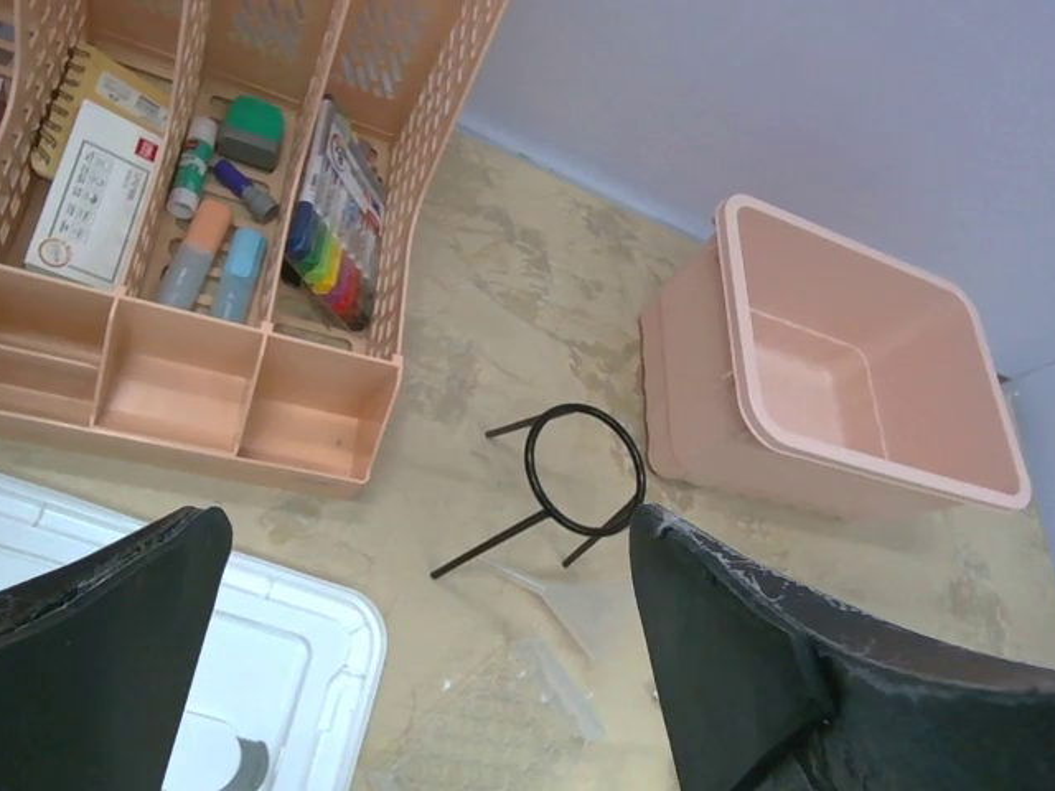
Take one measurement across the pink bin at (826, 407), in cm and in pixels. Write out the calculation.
Real span ≈ 30.3 cm
Edge pixels: (642, 322), (1004, 404)
Apparent span = √((1004 − 642)² + (404 − 322)²) = 371 px
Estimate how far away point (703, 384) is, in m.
0.524
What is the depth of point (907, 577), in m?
0.674
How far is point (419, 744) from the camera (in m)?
0.436
